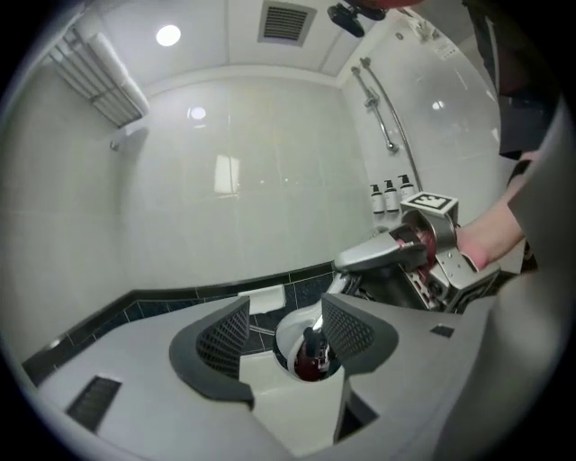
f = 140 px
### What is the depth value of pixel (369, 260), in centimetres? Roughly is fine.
13 cm

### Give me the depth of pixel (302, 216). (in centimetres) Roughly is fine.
68 cm

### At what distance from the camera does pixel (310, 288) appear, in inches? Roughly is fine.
27 in

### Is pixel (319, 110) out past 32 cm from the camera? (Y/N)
Y

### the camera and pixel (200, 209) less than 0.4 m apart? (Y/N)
N

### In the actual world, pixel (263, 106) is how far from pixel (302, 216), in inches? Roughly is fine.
26 in

